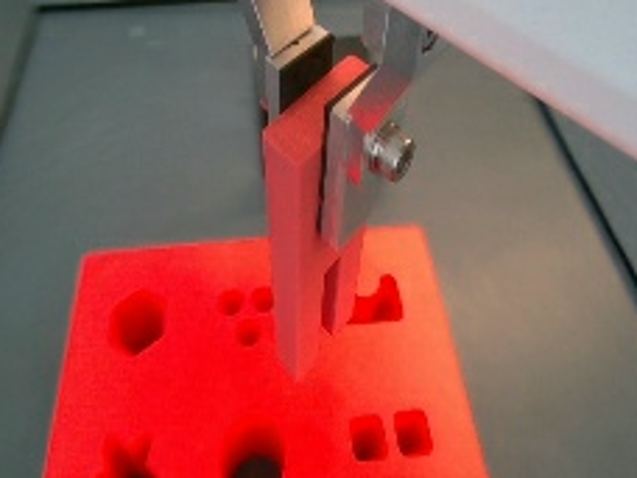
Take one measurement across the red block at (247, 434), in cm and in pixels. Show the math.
Real size ≈ 22.5 cm
Edge pixels: (54, 434), (473, 434)
Apparent size = 473 - 54 = 419 px
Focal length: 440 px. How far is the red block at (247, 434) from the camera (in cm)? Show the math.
Depth = focal length * real size / apparent size = 440 * 22.5 / 419 = 23.6 cm
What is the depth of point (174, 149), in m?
0.406
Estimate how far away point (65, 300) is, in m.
0.329
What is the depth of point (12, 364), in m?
0.304
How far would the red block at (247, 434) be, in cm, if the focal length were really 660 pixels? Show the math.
Depth = focal length * real size / apparent size = 660 * 22.5 / 419 = 35.4 cm
